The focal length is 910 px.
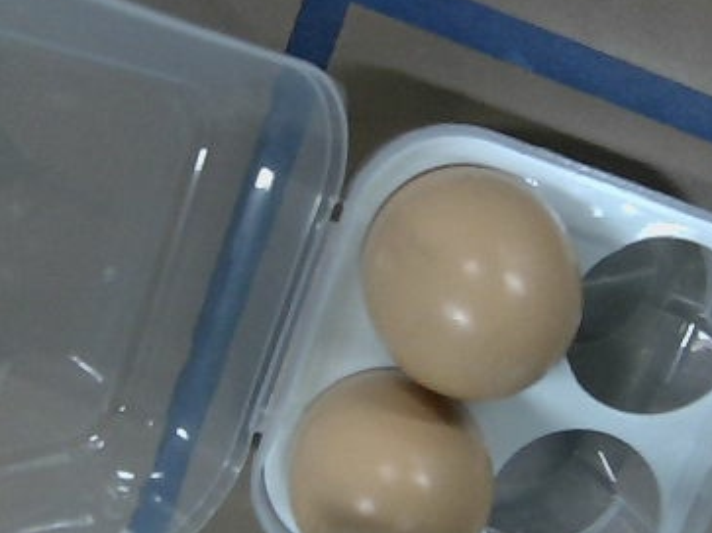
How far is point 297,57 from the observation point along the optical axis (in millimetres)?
206

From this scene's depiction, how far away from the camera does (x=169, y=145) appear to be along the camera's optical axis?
208 mm

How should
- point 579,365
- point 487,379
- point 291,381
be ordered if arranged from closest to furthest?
point 487,379, point 291,381, point 579,365

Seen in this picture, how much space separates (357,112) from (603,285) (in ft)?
0.231

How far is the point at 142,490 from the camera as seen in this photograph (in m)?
0.227

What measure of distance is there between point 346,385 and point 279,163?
0.056m

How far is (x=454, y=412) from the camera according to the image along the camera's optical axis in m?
0.176

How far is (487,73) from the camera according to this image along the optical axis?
0.209 metres

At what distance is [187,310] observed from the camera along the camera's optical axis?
0.216 m

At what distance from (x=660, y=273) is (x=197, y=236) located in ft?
0.359

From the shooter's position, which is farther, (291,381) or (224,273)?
(224,273)

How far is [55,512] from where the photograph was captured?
227 millimetres

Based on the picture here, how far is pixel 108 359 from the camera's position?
21.8cm

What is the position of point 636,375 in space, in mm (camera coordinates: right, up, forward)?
(68, -26, 216)

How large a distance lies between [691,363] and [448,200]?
0.083 meters

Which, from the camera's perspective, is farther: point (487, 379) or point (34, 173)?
point (34, 173)

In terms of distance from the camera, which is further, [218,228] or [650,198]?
[218,228]

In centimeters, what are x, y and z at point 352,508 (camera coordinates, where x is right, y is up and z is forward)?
(-0.1, -4.5, 16.9)

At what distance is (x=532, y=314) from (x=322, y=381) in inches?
1.94

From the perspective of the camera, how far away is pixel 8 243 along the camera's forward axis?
210 millimetres

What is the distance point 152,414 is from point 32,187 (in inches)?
2.38

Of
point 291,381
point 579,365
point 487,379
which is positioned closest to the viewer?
point 487,379

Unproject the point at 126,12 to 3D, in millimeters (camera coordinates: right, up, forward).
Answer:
(-50, 55, 202)
